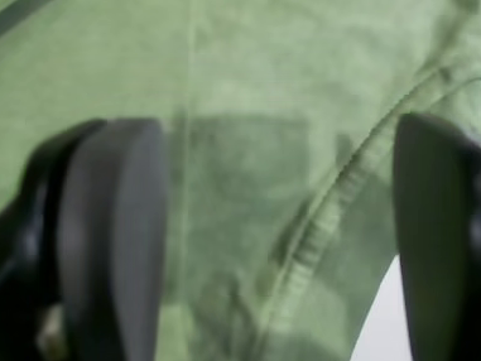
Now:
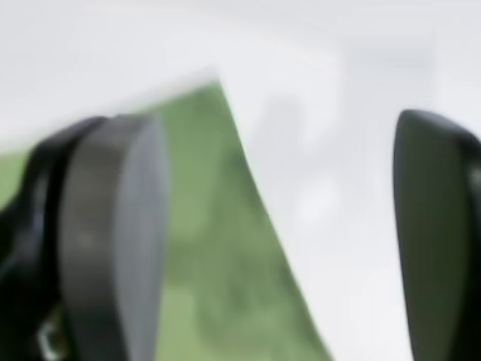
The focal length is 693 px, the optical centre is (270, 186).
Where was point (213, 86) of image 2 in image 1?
out of view
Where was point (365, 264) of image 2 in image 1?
out of view
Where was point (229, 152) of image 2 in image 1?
out of view
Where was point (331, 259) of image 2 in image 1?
out of view
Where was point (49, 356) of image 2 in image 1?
on the gripper
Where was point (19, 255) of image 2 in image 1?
on the gripper
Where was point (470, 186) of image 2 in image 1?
on the gripper
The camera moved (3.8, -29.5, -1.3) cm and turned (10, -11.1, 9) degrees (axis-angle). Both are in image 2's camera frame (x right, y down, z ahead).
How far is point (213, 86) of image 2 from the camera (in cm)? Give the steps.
Match in image 1: out of view, so can't triangulate
Depth: about 29.9 cm
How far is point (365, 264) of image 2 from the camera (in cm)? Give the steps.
Match in image 1: out of view, so can't triangulate
Depth: about 28.6 cm
